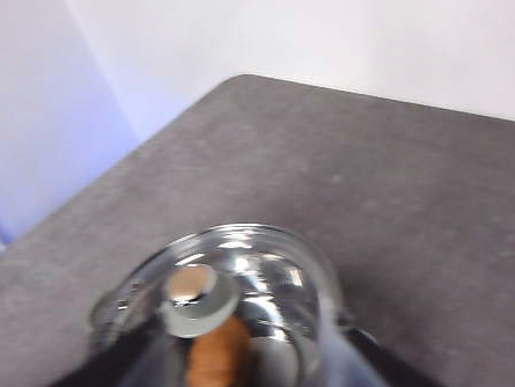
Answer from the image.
Prompt: To keep a tool well away from the potato at column 218, row 364, on which side of the steamer at column 117, row 299 should it wait, right or left in the image?
Response: left

Prompt: Nudge the potato at column 218, row 364 a little rightward in the picture: are the steamer at column 117, row 299 and the potato at column 218, row 364 then closer together or further apart?
Response: further apart

Prompt: If the photo is cropped starting at the upper edge, would the potato at column 218, row 364 be removed before the steamer at column 117, row 299?
Response: no

